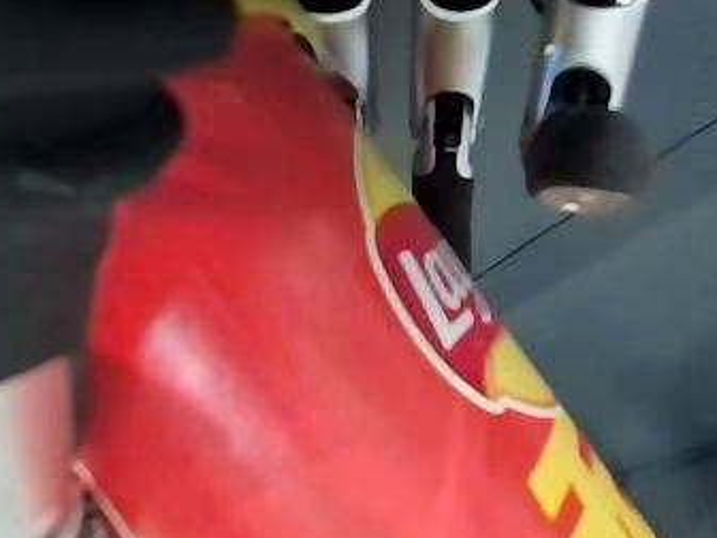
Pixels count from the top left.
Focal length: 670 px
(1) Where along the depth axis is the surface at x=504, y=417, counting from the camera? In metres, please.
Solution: Roughly 0.095 metres.
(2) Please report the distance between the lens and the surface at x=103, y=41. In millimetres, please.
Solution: Roughly 47 millimetres.
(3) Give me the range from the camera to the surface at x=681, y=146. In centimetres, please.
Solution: 39.3 centimetres from the camera.
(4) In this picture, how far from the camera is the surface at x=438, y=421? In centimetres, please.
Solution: The camera is 8.8 centimetres from the surface at x=438, y=421.
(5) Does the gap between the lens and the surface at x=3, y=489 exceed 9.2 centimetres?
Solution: No
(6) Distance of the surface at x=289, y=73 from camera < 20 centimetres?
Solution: Yes
